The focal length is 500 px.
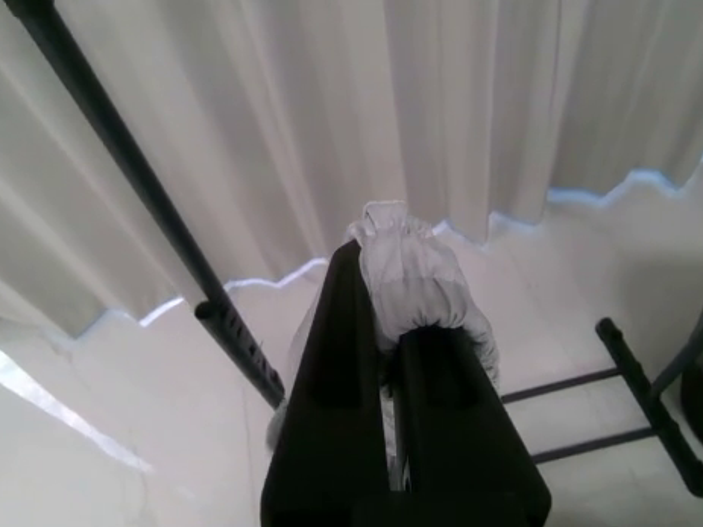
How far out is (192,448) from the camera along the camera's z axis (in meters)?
1.186

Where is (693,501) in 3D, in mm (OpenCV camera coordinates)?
(682, 477, 996)

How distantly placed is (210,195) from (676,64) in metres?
1.138

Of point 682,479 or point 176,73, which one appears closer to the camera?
point 176,73

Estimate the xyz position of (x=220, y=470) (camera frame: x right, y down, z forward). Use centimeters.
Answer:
(-31.0, 49.2, 114.9)

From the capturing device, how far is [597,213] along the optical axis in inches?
56.48

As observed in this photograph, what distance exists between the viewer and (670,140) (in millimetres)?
1356

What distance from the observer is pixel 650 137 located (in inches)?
52.99

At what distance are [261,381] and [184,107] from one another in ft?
2.002

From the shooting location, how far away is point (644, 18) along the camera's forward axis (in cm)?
105.4

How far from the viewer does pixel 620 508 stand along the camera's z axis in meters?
1.006

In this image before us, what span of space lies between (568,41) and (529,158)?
0.316 m

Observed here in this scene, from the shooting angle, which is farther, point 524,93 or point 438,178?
point 438,178

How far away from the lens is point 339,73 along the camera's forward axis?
1019 millimetres

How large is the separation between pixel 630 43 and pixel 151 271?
128.7cm

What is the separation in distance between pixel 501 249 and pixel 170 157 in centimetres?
91.0

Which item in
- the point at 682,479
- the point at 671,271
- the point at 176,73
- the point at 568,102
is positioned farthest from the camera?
the point at 671,271

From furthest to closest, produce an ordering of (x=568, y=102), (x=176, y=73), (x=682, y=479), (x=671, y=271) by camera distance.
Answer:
(x=671, y=271), (x=568, y=102), (x=682, y=479), (x=176, y=73)

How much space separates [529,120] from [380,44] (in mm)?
434

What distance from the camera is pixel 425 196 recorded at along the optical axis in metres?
1.337

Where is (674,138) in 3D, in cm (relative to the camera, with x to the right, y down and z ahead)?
(86.7, -33.4, 134.6)

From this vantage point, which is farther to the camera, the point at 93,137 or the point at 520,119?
the point at 520,119

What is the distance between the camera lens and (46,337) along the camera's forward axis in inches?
56.27
